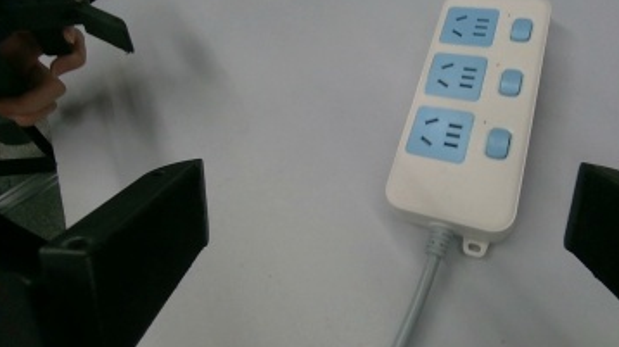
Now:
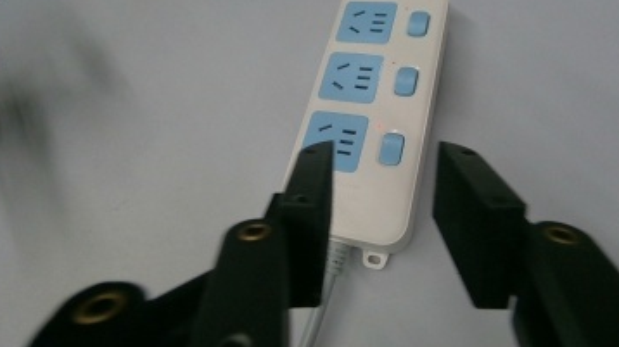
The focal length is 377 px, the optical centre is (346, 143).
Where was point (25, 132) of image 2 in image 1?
[134, 112]
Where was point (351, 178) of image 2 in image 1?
[458, 168]
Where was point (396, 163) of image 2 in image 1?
[503, 156]
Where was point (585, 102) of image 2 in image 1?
out of view
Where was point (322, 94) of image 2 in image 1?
[427, 90]
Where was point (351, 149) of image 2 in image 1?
[458, 142]
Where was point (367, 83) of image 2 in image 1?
[472, 82]
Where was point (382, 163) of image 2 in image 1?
[490, 156]
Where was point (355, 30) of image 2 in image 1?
[458, 33]
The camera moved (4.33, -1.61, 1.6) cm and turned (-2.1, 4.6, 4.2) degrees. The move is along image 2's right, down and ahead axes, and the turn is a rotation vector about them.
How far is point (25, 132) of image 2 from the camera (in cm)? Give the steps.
In image 1: (134, 112)
Lens distortion: small
With the camera's turn undone = (134, 112) rotated by (2.1, -4.6, -4.2) degrees = (89, 114)
Shift in x = 89 − 25 = 64 px
Pixels from centre = 89 − 346 = -257 px
Depth = (focal length × move right − pixels from centre × move ahead) / shift = (377 × 4.33 − (-257) × 1.6) / 64 = (1632.41 − (-411.2)) / 64 = 2043.61 / 64 = 31.9 cm
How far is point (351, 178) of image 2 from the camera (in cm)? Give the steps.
In image 1: (458, 168)
Lens distortion: small
With the camera's turn undone = (458, 168) rotated by (2.1, -4.6, -4.2) degrees = (427, 147)
Shift in x = 427 − 351 = 76 px
Pixels from centre = 427 − 346 = 81 px
Depth = (focal length × move right − pixels from centre × move ahead) / shift = (377 × 4.33 − 81 × 1.6) / 76 = (1632.41 − 129.6) / 76 = 1502.81 / 76 = 19.8 cm
